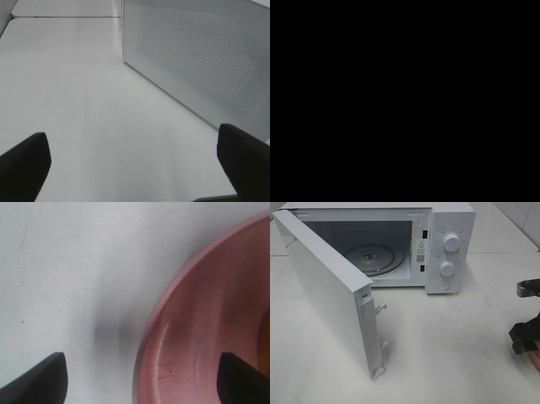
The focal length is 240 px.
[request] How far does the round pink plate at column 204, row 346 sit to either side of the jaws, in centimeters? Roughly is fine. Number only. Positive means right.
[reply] +4
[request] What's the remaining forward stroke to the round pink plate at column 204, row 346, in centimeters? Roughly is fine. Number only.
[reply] 4
